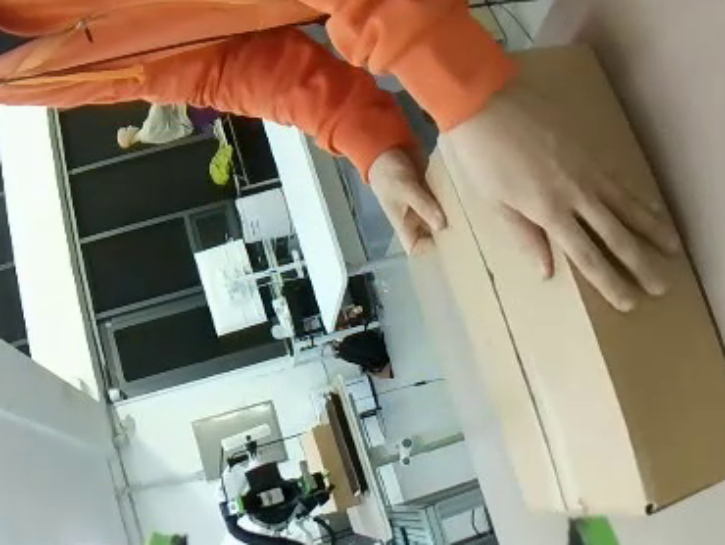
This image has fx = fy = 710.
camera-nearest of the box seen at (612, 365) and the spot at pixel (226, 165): the box seen at (612, 365)
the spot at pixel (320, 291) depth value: 6.9 ft
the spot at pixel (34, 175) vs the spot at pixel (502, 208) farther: the spot at pixel (34, 175)
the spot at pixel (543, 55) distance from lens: 1.7 ft
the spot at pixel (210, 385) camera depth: 17.7 ft
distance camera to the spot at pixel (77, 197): 18.8 ft
